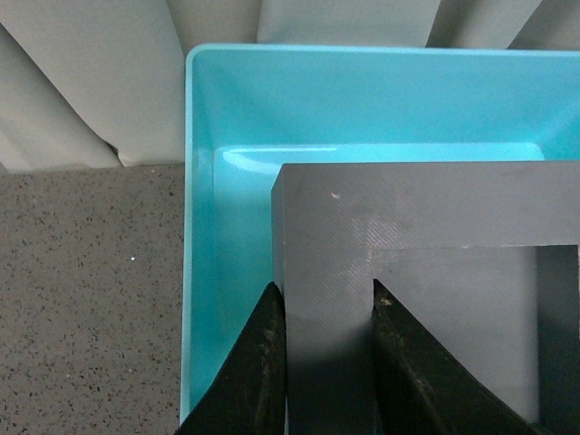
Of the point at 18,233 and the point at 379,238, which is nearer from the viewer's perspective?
the point at 379,238

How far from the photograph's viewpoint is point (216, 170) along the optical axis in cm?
32.0

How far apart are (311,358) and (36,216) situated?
285mm

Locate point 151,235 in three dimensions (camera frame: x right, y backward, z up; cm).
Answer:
(-10.3, -29.9, -1.3)

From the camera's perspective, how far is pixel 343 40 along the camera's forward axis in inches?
9.83

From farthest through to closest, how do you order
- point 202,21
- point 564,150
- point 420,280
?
point 564,150 > point 202,21 > point 420,280

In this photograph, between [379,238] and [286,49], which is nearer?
[379,238]

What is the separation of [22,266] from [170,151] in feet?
0.432

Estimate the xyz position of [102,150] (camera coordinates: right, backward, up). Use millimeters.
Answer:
(-138, -295, 50)

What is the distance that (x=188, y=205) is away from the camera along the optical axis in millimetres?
189

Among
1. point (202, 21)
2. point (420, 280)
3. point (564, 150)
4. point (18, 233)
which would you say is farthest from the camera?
point (564, 150)

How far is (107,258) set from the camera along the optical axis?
0.288 metres

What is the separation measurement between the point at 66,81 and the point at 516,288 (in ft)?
0.710

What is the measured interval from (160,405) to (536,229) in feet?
0.789

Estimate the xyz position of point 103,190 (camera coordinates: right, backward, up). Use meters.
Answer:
(-0.144, -0.309, 0.021)

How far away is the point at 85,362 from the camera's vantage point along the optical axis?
0.257m

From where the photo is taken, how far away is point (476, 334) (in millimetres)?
109

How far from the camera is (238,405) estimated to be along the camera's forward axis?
63 millimetres

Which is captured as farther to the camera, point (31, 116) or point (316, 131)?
point (316, 131)

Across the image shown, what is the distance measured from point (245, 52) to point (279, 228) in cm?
17.8

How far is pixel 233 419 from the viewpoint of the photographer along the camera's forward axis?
6.0 cm

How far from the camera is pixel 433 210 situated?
0.301 feet

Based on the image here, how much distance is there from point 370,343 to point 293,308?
1.9 cm
